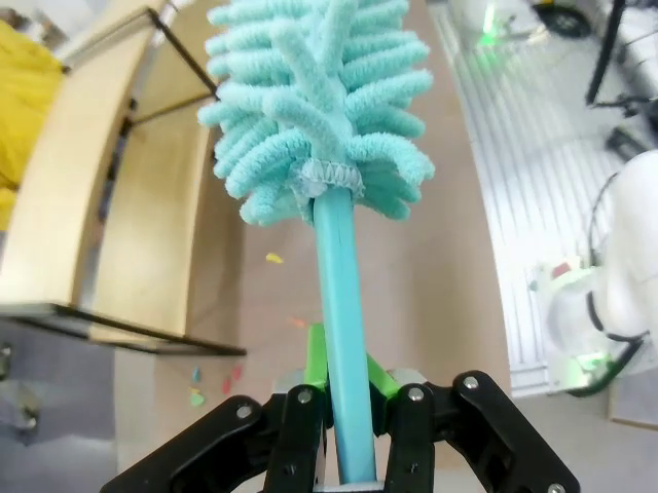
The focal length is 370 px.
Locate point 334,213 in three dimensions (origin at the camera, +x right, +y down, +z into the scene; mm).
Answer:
(0, -16, 114)

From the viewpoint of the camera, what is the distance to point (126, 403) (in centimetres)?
150.1

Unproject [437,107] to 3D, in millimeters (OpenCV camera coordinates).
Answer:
(188, -289, 630)

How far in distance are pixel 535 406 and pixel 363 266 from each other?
3.303ft

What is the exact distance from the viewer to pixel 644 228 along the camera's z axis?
0.896 ft

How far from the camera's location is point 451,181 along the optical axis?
577 mm

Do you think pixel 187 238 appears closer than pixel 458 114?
Yes

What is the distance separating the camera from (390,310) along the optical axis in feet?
1.781

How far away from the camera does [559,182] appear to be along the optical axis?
665mm

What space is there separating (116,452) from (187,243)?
1569 millimetres

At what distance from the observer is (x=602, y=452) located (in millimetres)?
982

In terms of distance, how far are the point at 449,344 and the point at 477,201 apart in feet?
0.745

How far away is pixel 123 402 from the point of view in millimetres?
1510

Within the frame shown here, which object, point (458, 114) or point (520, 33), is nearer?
point (458, 114)

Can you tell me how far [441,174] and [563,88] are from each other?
490mm

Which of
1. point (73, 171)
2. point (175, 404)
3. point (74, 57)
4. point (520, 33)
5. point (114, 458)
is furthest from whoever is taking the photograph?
point (114, 458)

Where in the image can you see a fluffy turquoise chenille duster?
(320, 114)

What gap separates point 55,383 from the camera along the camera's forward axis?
1.691 metres
